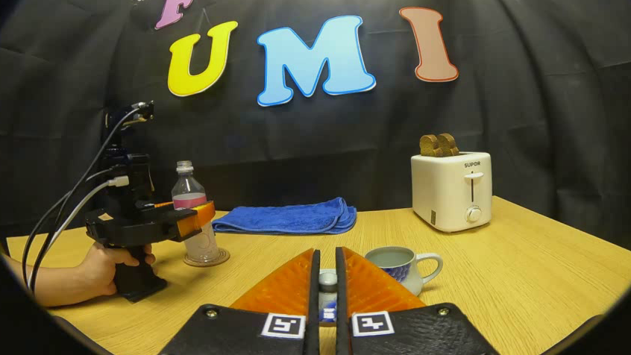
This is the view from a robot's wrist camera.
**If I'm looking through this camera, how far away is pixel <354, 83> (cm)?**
Around 61.1 centimeters.

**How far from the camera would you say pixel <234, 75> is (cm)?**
Around 66.3 centimeters.

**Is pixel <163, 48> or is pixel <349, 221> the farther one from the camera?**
Pixel <163, 48>.

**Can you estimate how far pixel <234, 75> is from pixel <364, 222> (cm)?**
Around 62.5 centimeters.

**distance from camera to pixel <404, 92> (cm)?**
Around 59.9 centimeters.

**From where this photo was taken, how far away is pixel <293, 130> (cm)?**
Around 66.0 centimeters.

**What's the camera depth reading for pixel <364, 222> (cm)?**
Around 58.2 centimeters.

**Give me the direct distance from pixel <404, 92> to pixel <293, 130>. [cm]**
Around 34.1 centimeters.

